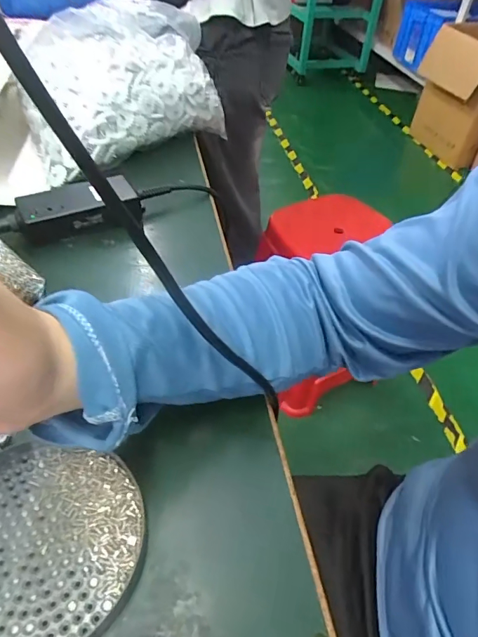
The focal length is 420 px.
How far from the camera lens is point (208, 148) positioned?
2.827ft

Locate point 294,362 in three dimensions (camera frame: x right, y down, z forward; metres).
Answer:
(0.040, 0.032, 0.305)

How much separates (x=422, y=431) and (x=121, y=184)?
1.090 metres

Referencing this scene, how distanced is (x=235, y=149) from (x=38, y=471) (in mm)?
789

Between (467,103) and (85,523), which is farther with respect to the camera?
(467,103)

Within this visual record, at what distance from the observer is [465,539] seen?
29.8cm

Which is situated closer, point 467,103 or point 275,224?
point 275,224

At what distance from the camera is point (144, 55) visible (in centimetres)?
50.7

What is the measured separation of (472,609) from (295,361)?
19.8cm

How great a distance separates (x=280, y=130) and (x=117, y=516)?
255.9 cm

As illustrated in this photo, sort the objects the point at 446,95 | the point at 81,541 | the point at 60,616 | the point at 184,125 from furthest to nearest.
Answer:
the point at 446,95, the point at 184,125, the point at 81,541, the point at 60,616

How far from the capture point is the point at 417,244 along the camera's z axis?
26.4 centimetres

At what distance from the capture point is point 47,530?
24.2cm

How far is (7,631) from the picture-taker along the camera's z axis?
0.694 ft

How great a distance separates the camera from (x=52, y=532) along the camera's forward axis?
9.50 inches

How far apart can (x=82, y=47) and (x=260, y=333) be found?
1.380 feet

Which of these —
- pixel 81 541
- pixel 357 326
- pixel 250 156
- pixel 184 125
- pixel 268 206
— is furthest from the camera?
pixel 268 206

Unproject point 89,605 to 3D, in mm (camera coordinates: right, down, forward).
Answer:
(-77, 147, 221)

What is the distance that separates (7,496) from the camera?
25.4 centimetres

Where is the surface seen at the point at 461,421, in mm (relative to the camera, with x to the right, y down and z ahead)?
(629, 289, 1197)

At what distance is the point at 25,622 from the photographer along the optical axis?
214 mm

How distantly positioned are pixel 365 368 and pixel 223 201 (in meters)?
0.732
